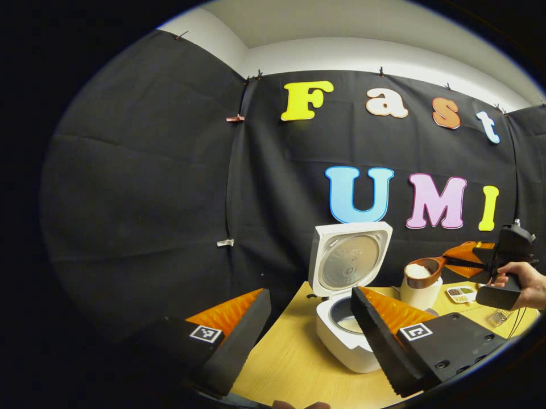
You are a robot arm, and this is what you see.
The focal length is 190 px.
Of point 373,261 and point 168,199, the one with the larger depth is point 168,199.
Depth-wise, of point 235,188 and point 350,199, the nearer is point 350,199.
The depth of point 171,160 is 24.8 in.
